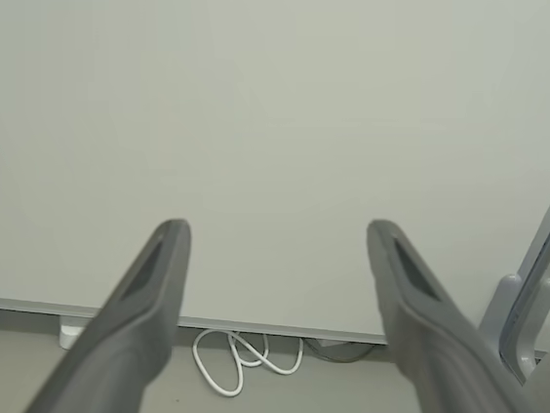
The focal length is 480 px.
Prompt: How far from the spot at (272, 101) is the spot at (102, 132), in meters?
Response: 0.240 meters

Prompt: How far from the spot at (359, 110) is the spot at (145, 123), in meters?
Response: 0.304 meters

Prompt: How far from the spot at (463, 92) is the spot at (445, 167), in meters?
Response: 0.119 meters

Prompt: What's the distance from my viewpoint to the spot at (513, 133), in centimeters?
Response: 72.5 centimeters

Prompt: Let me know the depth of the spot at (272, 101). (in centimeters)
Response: 67.2 centimeters

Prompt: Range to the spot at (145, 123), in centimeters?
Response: 67.1 centimeters

